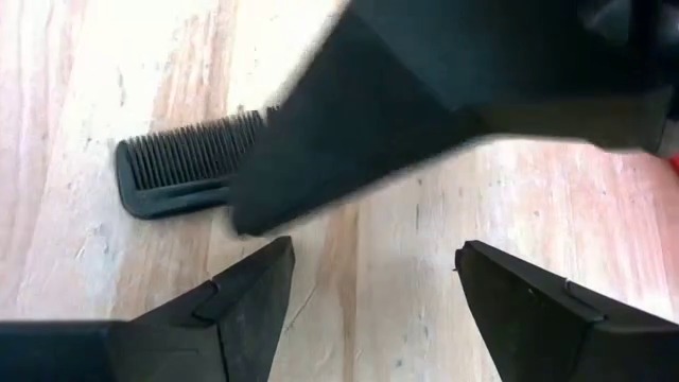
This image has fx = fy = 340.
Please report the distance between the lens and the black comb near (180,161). Roughly 4.1 inches.
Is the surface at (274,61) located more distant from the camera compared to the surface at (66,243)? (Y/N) Y.
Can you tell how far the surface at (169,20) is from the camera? Roughly 4.5 inches.
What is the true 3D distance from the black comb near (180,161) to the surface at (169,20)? Roughly 2.0 inches.
